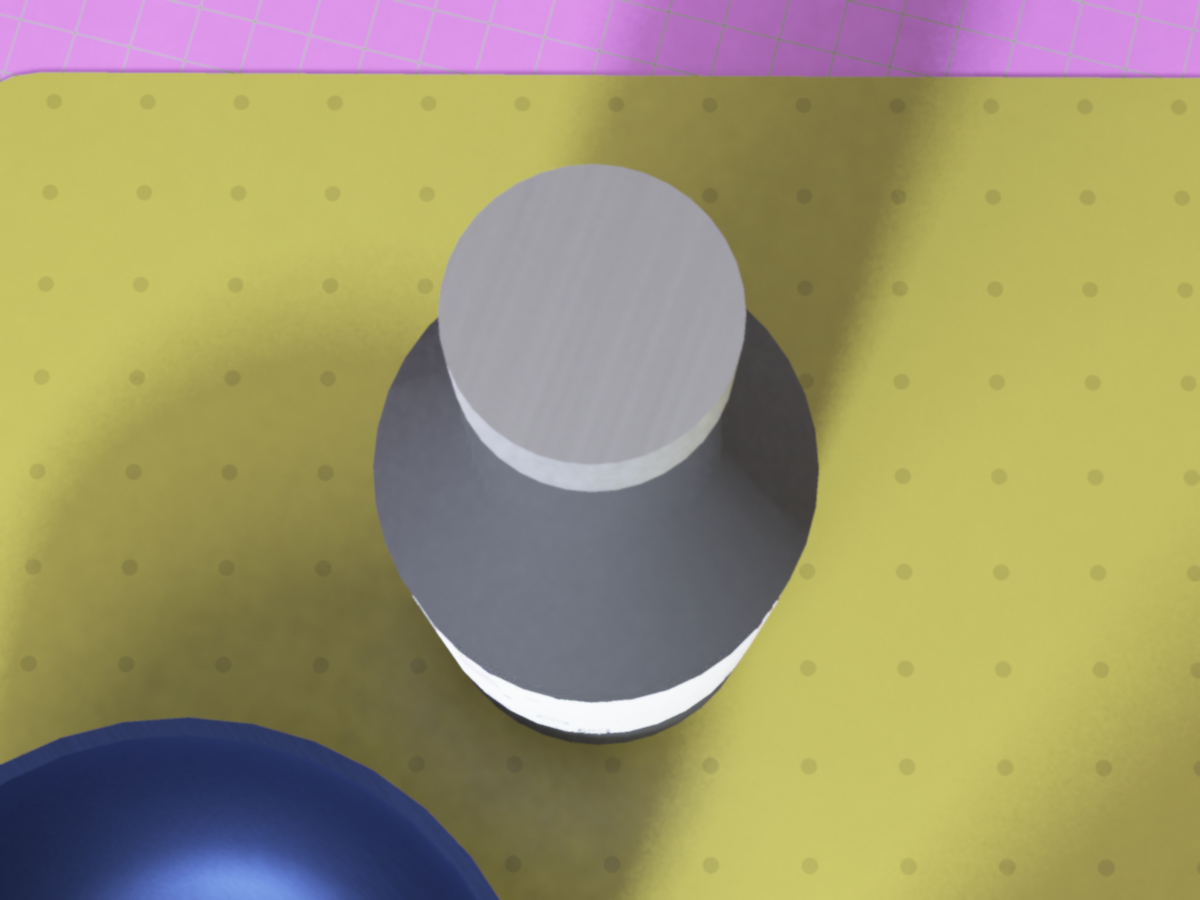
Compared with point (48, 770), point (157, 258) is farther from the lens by 6.4cm.
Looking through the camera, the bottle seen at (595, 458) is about 23.9cm away.
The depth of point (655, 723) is 42.4cm.
